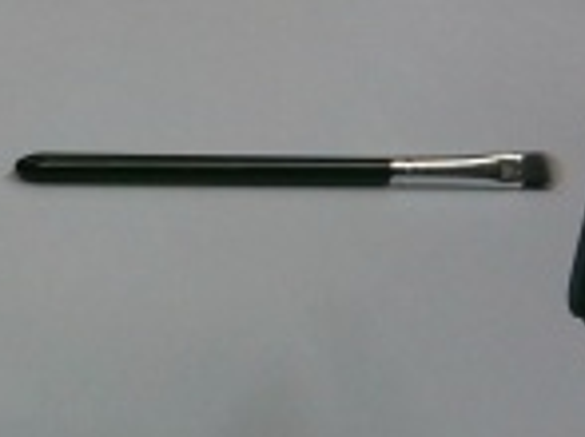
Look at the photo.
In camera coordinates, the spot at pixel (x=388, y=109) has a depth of 287mm.
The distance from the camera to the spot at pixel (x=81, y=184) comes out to 225mm.
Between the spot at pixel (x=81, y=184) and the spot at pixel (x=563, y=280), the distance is 126mm.
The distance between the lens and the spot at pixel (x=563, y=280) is 248mm.
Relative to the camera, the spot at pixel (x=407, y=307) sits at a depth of 225mm.
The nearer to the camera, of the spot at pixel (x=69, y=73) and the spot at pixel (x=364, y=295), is the spot at pixel (x=364, y=295).
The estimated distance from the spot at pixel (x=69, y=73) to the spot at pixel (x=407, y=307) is 120mm.
